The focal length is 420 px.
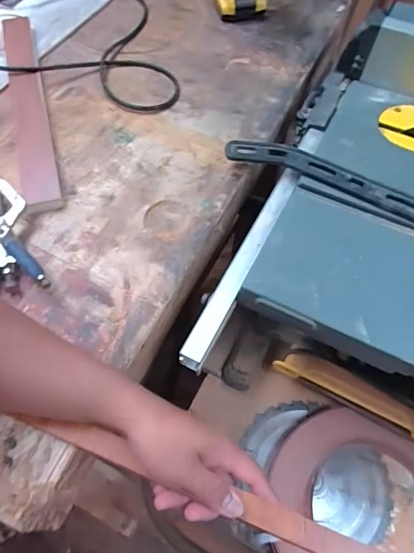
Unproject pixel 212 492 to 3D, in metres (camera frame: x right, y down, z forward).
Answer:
(0.003, 0.177, 0.337)

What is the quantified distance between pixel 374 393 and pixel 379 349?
256mm

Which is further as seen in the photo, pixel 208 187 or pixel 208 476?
pixel 208 187

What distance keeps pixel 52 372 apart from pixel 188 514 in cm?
17.0

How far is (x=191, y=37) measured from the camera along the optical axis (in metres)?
0.738

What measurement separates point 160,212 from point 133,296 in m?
0.127

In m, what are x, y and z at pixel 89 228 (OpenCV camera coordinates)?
(-0.149, -0.060, 0.515)

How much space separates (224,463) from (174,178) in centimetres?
37.2

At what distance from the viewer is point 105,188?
1.808 feet

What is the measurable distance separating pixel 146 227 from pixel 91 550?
36.94 inches

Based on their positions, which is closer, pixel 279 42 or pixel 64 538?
pixel 279 42

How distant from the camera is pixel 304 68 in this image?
0.704 m

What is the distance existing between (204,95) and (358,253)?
0.353 m

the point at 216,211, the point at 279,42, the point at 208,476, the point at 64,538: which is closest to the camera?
the point at 208,476

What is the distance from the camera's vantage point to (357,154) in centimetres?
57.7

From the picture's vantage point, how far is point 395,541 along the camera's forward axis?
0.635 metres

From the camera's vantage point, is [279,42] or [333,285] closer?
[333,285]

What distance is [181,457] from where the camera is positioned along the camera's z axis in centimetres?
33.7

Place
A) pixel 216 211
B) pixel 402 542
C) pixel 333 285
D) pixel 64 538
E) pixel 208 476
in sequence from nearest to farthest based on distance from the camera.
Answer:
pixel 208 476
pixel 333 285
pixel 216 211
pixel 402 542
pixel 64 538

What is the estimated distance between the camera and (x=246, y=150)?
0.564m

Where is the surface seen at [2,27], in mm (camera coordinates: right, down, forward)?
(-352, -425, 705)

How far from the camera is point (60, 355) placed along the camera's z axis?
349 millimetres

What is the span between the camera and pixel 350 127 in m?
0.608
